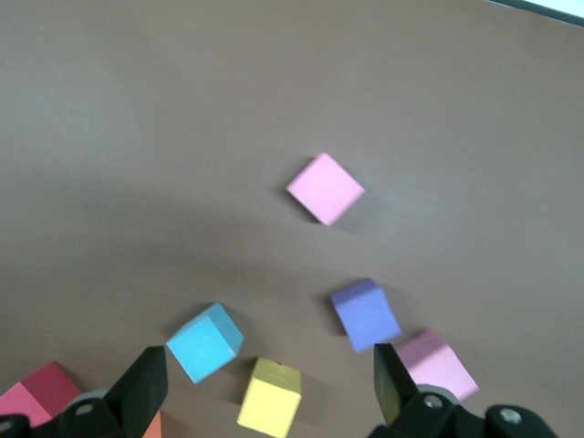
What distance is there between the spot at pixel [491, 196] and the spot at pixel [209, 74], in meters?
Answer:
0.399m.
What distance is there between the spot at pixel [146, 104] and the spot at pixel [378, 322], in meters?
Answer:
0.396m.
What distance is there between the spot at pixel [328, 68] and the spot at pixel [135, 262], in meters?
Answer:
0.356m.
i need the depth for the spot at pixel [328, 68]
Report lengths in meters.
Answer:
0.452m.
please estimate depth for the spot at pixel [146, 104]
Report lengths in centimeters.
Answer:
45.4cm.
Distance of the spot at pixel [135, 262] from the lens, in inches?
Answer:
18.3in.
